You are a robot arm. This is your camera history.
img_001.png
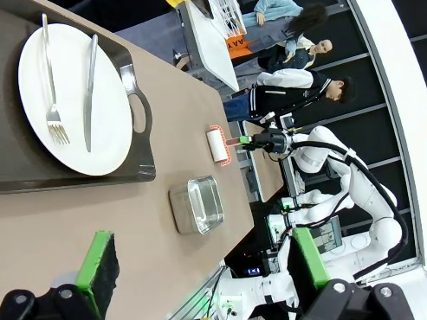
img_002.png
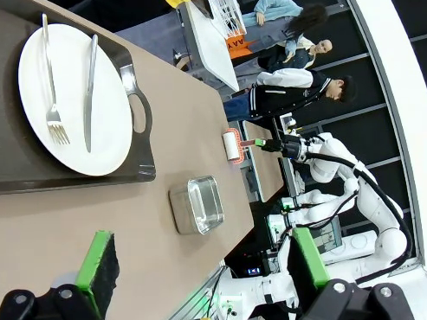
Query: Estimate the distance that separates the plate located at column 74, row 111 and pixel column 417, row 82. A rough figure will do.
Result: 434 cm
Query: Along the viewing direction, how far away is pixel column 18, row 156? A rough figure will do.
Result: 34 cm
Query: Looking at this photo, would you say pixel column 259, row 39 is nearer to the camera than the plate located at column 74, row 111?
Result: no
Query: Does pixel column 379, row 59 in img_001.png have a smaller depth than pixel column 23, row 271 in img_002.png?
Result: no
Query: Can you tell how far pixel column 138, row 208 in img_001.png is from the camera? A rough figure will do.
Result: 56 cm
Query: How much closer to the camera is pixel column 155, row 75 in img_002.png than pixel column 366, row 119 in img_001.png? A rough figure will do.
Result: 331 cm
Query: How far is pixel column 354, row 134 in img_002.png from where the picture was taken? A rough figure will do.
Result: 419 cm
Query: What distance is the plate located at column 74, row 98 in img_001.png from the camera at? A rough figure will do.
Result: 45 cm
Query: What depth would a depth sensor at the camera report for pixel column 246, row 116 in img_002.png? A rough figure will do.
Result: 268 cm
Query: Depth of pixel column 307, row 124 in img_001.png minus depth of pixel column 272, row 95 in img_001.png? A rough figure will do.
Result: 180 cm
